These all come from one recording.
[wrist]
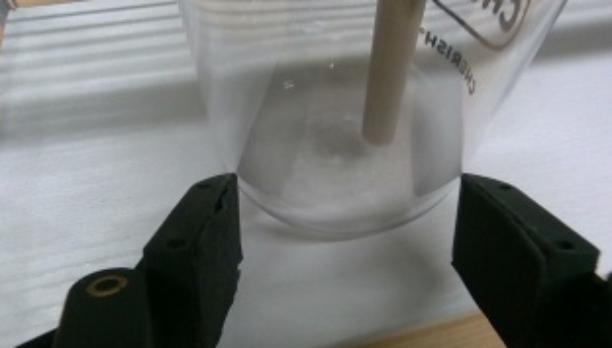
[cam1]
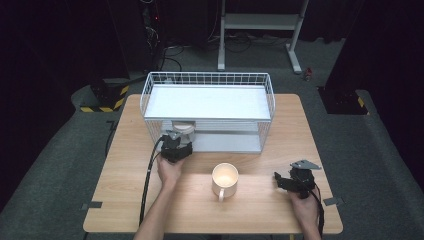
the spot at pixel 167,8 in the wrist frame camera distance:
171 mm
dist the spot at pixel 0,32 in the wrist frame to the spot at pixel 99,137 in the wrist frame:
96 mm
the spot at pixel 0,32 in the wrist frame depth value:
184 mm
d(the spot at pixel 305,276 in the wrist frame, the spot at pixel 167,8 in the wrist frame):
123 mm
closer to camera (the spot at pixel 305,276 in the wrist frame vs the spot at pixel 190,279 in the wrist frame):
the spot at pixel 190,279 in the wrist frame
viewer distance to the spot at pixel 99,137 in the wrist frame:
135 mm
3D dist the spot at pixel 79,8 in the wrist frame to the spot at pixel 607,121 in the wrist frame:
201 mm
